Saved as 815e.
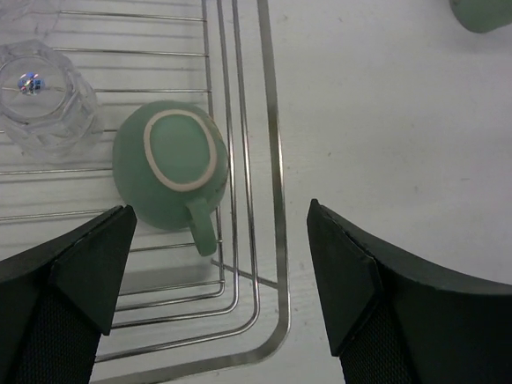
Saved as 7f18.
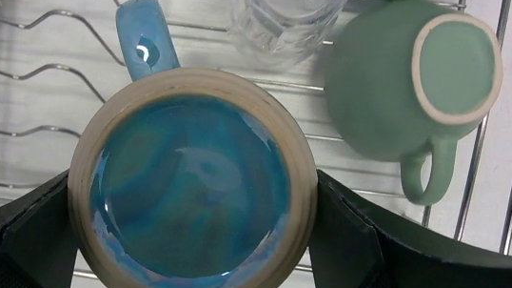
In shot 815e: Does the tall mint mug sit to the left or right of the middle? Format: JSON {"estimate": "left"}
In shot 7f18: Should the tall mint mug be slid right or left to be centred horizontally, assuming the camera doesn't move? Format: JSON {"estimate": "left"}
